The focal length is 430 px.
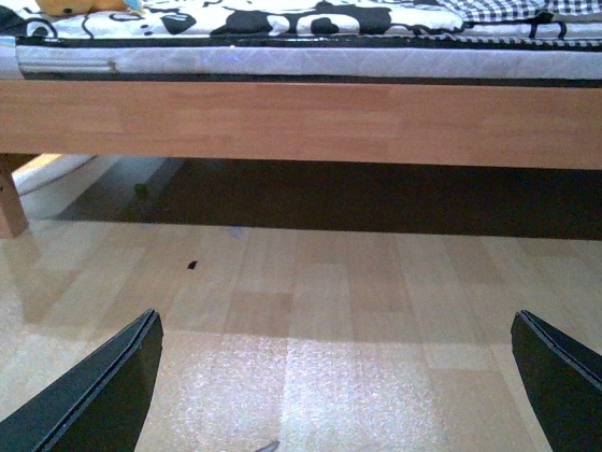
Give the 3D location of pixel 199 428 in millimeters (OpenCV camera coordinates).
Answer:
(-157, 315, 656)

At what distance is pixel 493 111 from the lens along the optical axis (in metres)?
0.867

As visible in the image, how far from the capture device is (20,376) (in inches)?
29.18

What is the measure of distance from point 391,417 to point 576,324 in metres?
0.464

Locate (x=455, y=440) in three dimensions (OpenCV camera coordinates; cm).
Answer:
(23.2, 32.3, 63.6)

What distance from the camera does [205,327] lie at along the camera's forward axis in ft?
2.826

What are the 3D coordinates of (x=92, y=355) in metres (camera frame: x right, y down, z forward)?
(-0.041, 0.026, 0.084)

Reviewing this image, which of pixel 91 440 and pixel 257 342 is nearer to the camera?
pixel 91 440

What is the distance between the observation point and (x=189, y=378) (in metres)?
0.747

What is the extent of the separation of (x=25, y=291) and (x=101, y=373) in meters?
1.062

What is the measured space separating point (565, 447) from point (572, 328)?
0.925m

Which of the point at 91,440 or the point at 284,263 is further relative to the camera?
the point at 284,263

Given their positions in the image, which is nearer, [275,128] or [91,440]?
[91,440]

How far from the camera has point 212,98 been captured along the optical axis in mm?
895

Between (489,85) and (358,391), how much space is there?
2.147 feet

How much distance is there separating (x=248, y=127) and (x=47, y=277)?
593 mm

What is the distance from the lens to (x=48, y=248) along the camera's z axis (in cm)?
110.2

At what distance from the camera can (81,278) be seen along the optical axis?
993mm

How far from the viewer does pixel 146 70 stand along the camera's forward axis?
89.8 centimetres

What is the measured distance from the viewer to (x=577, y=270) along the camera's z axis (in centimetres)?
100.8

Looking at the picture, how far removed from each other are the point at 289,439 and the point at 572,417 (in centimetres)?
63.5
